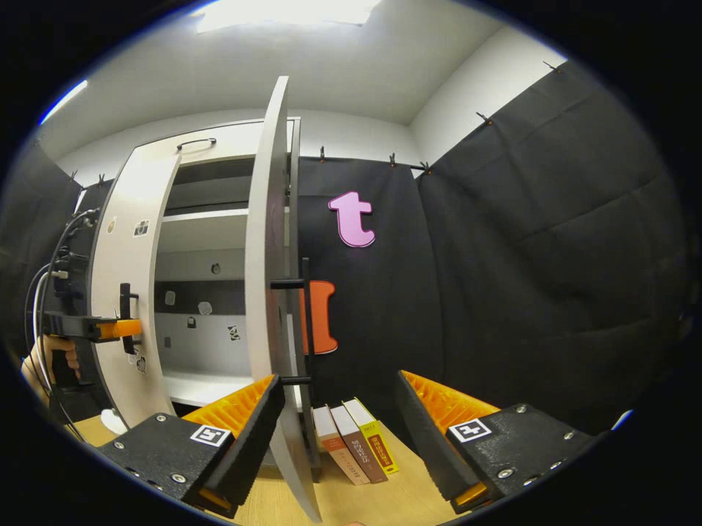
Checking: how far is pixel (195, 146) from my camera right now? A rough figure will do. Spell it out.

Forty centimetres.

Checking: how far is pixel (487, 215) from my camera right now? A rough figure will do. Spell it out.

Seventy-one centimetres.

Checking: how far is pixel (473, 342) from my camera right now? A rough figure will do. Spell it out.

Seventy-two centimetres.

